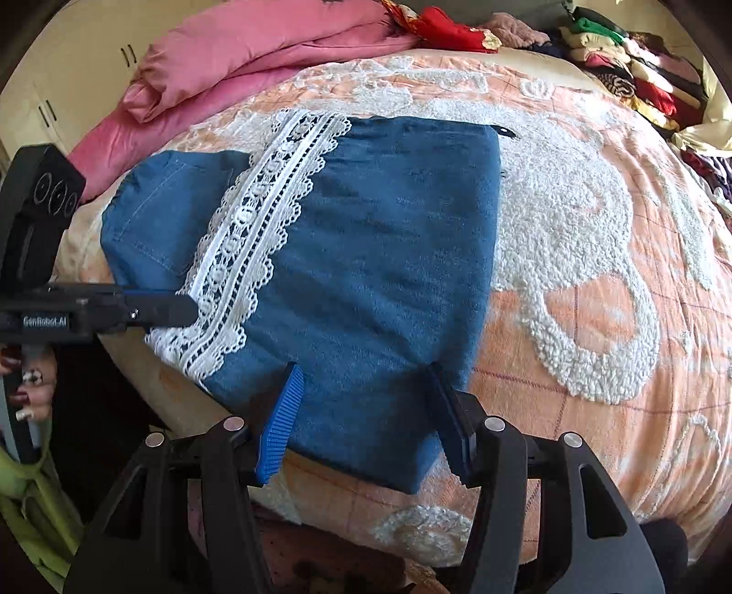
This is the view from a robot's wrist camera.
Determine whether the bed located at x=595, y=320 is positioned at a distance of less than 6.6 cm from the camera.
nope
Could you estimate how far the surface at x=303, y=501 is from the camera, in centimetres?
12.0 cm
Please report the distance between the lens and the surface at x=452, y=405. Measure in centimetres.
8.6 cm
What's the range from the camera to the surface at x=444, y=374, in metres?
0.106 m
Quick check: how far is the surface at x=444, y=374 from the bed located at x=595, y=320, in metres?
0.090 m
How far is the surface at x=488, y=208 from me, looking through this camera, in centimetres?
14.2 cm
